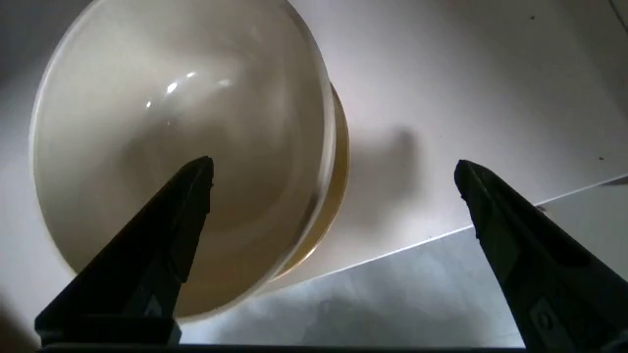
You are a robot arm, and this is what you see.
From where the picture was taken, the surface at [589, 207] is about 0.48 metres away.
Measured from the camera, the surface at [419, 312] is 0.55 metres away.
The camera sees the surface at [402, 316] at a depth of 0.56 metres.
